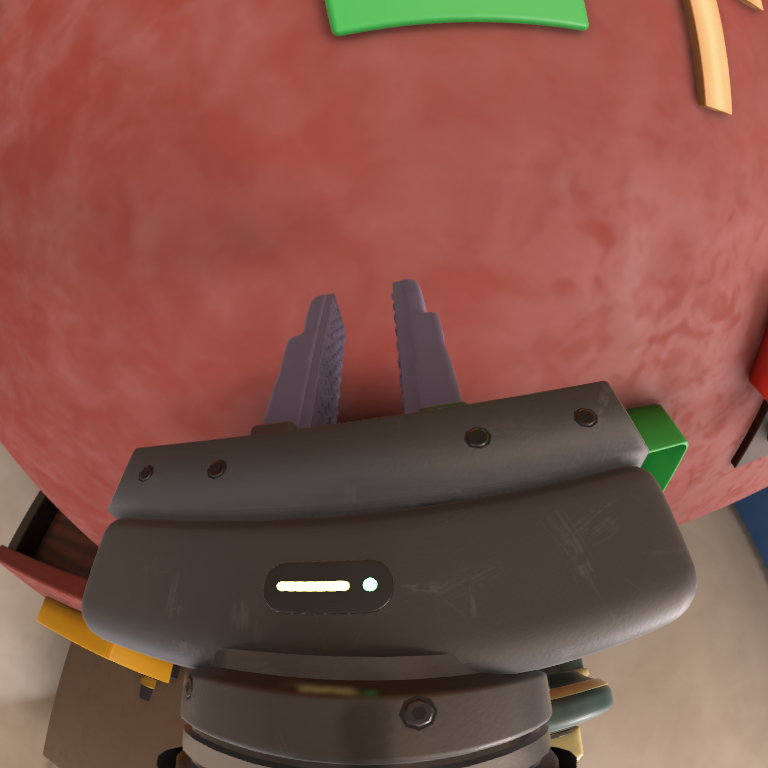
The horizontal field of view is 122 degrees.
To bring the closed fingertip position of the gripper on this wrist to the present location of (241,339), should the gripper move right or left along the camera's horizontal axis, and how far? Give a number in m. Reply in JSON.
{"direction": "left", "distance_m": 0.085}

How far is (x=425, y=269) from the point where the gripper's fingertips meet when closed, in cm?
6.0

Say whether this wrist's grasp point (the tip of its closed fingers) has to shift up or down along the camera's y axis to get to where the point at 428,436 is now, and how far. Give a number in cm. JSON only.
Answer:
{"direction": "down", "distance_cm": 4.1}

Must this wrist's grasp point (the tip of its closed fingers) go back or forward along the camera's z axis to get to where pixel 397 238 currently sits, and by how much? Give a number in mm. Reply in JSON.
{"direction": "forward", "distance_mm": 32}

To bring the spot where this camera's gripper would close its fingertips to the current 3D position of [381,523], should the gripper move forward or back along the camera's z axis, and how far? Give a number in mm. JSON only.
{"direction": "back", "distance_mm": 98}

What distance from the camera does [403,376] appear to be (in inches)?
3.80

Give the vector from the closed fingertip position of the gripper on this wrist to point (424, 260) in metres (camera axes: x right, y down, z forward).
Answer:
(0.029, -0.035, 0.039)

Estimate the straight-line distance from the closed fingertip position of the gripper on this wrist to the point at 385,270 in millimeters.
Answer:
53

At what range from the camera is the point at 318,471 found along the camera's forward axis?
0.061 metres

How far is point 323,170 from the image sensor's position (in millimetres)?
159

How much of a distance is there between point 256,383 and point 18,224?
0.788 feet

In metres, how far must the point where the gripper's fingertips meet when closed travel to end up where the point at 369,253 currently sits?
0.053

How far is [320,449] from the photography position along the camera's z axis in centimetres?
6.5

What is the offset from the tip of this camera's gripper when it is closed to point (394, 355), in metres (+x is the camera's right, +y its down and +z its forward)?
(0.013, 0.014, 0.076)

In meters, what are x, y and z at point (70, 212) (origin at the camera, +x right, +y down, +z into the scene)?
(-0.209, -0.114, 0.156)

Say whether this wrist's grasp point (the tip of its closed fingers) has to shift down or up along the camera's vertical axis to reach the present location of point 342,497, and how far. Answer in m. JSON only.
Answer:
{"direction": "down", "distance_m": 0.051}

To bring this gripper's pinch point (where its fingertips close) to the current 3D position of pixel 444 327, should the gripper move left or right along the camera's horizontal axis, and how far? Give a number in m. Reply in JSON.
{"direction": "right", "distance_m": 0.043}

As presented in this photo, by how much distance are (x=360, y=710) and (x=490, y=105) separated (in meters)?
0.210

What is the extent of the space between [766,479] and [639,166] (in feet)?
2.014

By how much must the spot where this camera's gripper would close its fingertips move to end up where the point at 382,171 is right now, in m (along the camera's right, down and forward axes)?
(0.006, -0.074, 0.010)
